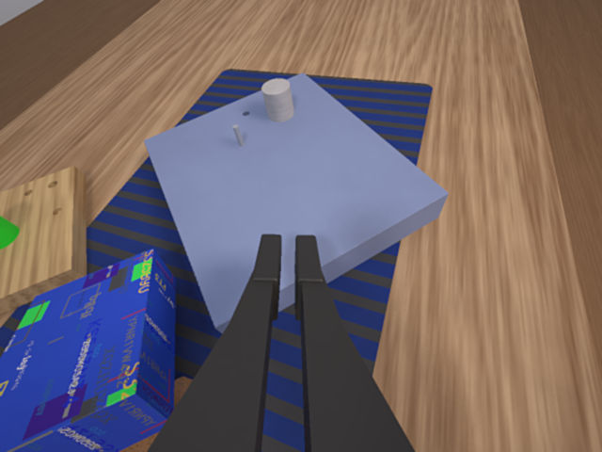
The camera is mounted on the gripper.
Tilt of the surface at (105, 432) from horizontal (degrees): 70
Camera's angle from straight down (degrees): 35
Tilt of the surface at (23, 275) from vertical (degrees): 90
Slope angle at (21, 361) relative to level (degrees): 20
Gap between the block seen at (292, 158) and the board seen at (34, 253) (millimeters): 73
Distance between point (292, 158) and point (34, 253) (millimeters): 213
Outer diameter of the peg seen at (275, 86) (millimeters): 24
